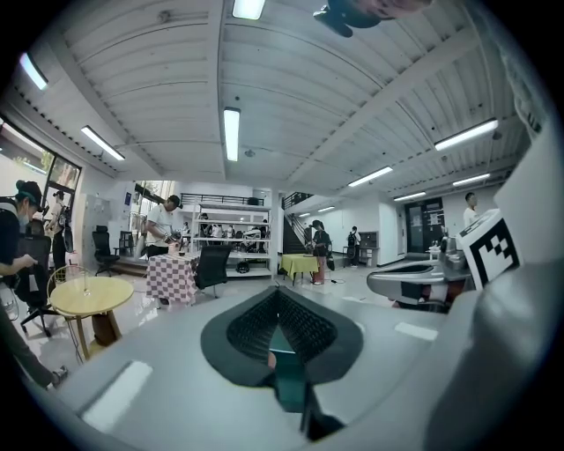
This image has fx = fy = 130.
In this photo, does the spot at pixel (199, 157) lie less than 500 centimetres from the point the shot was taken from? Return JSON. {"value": true}
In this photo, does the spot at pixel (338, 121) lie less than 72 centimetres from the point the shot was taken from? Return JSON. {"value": false}
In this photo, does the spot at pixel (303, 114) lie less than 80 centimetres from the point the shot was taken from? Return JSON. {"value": false}
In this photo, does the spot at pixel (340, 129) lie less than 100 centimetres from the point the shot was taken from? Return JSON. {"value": false}
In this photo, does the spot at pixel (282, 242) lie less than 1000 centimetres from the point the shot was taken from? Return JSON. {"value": true}
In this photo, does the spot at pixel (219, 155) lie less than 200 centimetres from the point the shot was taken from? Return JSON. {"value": false}
